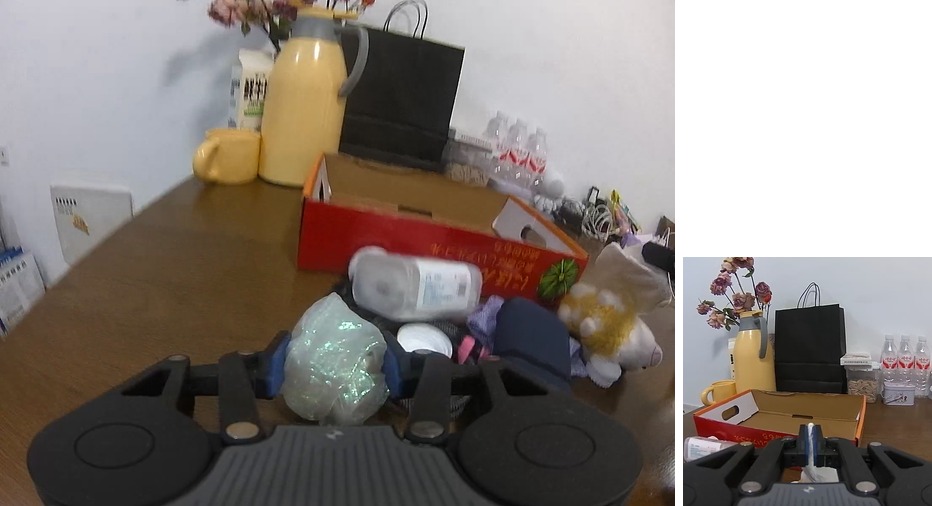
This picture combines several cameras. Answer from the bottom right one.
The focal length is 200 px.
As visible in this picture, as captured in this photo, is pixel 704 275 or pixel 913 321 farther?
pixel 704 275

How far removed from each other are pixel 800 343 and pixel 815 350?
0.063m

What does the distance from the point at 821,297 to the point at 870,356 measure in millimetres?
303

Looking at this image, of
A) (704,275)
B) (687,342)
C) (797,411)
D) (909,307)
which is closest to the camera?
(797,411)

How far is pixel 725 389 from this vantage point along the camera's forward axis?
0.617m

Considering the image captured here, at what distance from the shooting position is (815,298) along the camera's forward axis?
0.727 meters

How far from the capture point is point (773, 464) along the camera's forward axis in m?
0.070

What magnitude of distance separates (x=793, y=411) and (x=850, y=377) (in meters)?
0.226

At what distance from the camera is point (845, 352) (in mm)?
722

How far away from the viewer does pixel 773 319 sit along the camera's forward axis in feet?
2.632

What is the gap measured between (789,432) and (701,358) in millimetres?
840

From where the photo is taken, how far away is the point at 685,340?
40.41 inches

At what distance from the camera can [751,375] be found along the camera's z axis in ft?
1.946

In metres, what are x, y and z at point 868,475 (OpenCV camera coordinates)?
(0.022, 0.033, 0.061)

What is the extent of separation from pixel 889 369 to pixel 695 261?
123.7cm

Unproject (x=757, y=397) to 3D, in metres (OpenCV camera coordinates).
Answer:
(-0.146, 0.047, 0.554)

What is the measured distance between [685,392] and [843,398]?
3.611 ft

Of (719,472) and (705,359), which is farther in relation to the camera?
(705,359)

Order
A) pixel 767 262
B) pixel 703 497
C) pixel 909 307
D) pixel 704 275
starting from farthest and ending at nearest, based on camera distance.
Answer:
pixel 704 275
pixel 767 262
pixel 909 307
pixel 703 497

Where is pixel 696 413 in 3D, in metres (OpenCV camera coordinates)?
(-0.234, 0.066, 0.360)

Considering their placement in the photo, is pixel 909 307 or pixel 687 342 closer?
pixel 909 307

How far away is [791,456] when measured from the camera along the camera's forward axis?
0.089 m

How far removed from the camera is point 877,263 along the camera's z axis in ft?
2.030
